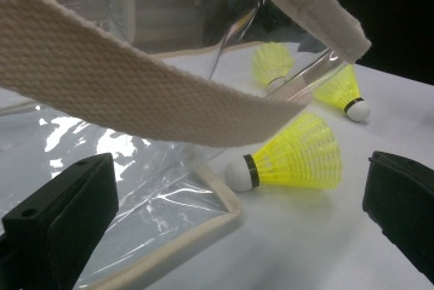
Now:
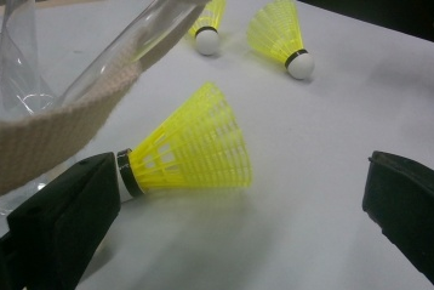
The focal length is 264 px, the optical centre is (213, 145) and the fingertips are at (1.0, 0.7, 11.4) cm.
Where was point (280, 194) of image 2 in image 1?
[355, 199]
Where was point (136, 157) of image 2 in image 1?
[258, 158]
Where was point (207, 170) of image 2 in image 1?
[310, 170]
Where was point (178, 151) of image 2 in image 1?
[290, 155]
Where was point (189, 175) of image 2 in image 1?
[296, 173]
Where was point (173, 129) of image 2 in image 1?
[285, 141]
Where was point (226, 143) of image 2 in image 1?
[325, 151]
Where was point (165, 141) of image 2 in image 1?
[279, 148]
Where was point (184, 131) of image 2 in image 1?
[295, 142]
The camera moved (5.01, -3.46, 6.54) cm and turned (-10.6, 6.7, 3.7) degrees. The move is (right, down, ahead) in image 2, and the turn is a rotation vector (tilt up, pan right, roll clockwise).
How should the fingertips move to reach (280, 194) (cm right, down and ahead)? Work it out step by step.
Same point in image 1: (355, 199)
Lens distortion: small
Corrected for the turn = (355, 199) rotated by (10.6, -6.7, -3.7) degrees = (317, 140)
Shift in y = 140 − 194 = -54 px
Pixels from centre = 140 − 145 = -5 px
Depth = (focal length × move down − pixels from centre × move ahead) / shift = (264 × (-3.46) − (-5) × 6.54) / (-54) = (-913.44 − (-32.7)) / (-54) = -880.74 / (-54) = 16.3 cm
Right of the camera = (x − centre x) × depth / focal length = (280 − 213) × 16.3 / 264 = 4.1 cm
Down from the camera = (y − centre y) × depth / focal length = (194 − 145) × 16.3 / 264 = 3.0 cm
From the fingertips = (right, down, depth) − fingertips = (4.1, 3.0, 16.3) − (1.0, 0.7, 11.4) = (3.1, 2.3, 4.9) cm
Is that point where the fingertips would close? no
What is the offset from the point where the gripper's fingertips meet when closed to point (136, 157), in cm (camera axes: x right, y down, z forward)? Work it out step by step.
Same point in image 1: (258, 158)
Lens distortion: small
Corrected for the turn = (258, 158) rotated by (10.6, -6.7, -3.7) degrees = (226, 107)
Shift in x = 226 − 136 = 90 px
Pixels from centre = 226 − 213 = 13 px
Depth = (focal length × move right − pixels from centre × move ahead) / shift = (264 × 5.01 − 13 × 6.54) / 90 = (1322.64 − 85.02) / 90 = 1237.62 / 90 = 13.8 cm
Right of the camera = (x − centre x) × depth / focal length = (136 − 213) × 13.8 / 264 = -4.0 cm
Down from the camera = (y − centre y) × depth / focal length = (157 − 145) × 13.8 / 264 = 0.6 cm
From the fingertips = (right, down, depth) − fingertips = (-4.0, 0.6, 13.8) − (1.0, 0.7, 11.4) = (-5.0, -0.1, 2.4) cm
Is that point where the fingertips would close? no
